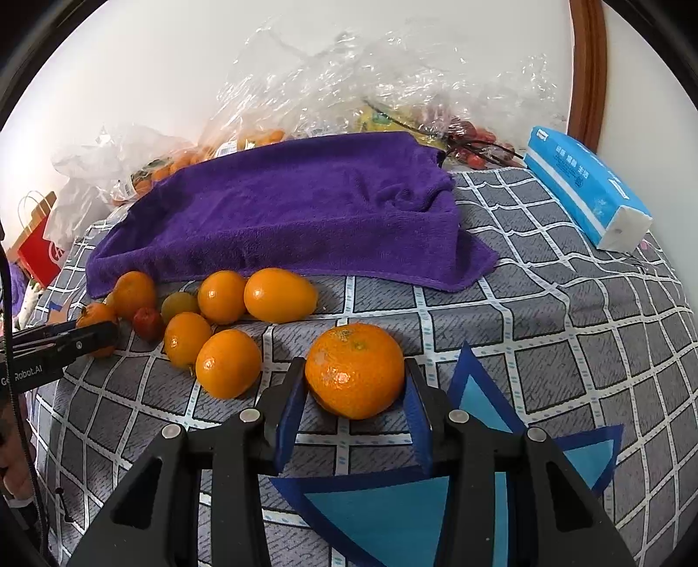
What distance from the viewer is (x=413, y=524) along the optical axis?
2.98 inches

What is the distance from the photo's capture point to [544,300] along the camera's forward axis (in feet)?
0.416

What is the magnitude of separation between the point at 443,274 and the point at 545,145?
0.748ft

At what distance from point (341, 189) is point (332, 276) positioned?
120 mm

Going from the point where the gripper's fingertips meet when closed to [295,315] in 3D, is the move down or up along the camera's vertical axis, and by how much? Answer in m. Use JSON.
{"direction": "up", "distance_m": 0.026}

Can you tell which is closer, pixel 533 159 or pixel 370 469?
pixel 370 469

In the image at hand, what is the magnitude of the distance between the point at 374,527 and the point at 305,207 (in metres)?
0.238

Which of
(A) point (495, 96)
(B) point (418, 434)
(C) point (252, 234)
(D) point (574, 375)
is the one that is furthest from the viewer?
(A) point (495, 96)

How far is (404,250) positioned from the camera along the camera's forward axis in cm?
15.6

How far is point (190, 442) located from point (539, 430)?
0.106m

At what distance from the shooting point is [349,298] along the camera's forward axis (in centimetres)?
16.2

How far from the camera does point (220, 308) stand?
0.143 metres

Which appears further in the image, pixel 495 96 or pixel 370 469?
pixel 495 96

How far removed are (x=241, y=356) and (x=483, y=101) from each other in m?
0.414

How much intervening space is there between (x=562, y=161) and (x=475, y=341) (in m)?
0.231

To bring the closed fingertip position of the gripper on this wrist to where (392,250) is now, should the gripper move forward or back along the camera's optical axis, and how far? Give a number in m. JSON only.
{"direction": "forward", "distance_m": 0.029}

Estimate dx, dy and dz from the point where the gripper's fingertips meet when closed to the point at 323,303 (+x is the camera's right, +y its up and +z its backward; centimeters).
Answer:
(-2.0, 3.2, -3.3)

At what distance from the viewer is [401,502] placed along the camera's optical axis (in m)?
0.083

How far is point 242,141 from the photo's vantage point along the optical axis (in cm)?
33.5

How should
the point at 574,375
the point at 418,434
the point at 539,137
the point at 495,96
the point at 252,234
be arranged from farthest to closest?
the point at 495,96
the point at 539,137
the point at 252,234
the point at 574,375
the point at 418,434

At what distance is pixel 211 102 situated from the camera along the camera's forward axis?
34.8 cm

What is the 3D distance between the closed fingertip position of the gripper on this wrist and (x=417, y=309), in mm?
48

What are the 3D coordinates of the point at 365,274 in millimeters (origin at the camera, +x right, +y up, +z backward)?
(7, 14, -168)

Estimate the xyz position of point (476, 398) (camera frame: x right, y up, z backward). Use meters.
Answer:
(0.057, -0.048, -0.111)

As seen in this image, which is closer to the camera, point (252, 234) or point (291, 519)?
point (291, 519)

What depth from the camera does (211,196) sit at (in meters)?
0.285

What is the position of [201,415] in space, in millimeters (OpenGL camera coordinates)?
(-81, -63, -116)
